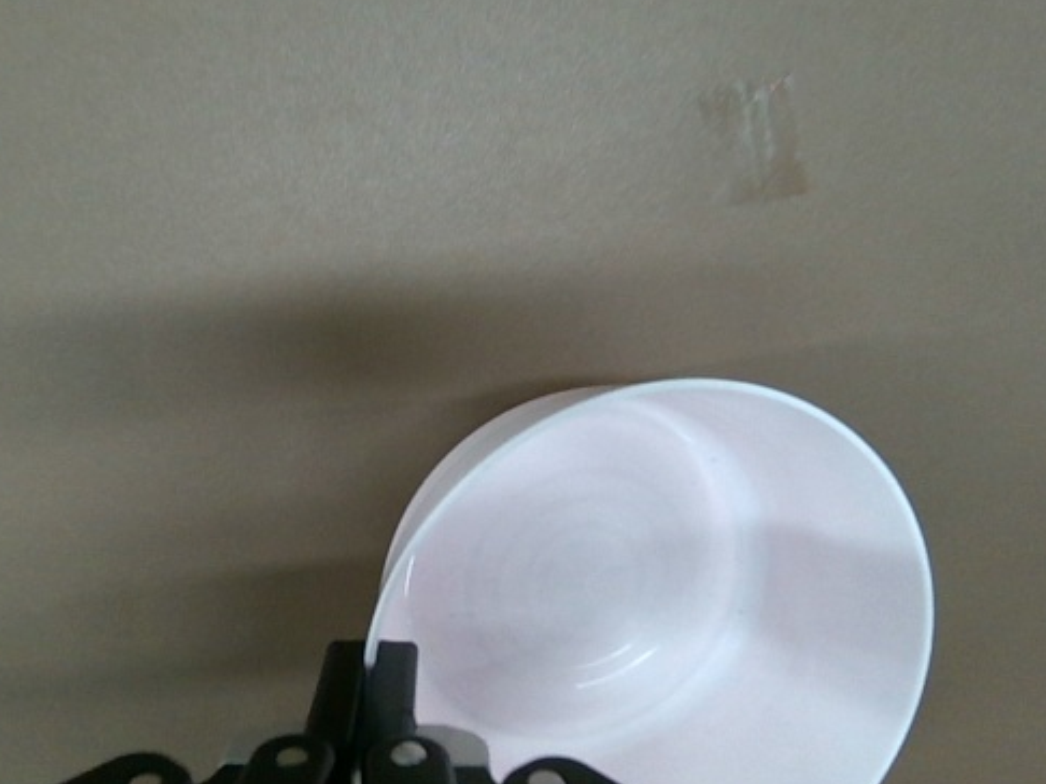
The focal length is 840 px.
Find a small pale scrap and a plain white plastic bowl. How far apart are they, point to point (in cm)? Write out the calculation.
Small pale scrap: pixel (747, 117), depth ≈ 19.9 cm
Plain white plastic bowl: pixel (661, 582), depth ≈ 21.3 cm
Offset across the image ≈ 11.6 cm
Depth offset = 21.3 − 19.9 = 1.4 cm
Total distance = √(offset across the image² + depth offset²) = √(11.6² + 1.4²) = 11.7 cm
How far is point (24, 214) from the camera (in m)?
0.20
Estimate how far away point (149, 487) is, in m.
0.21
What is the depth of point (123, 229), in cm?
20.0
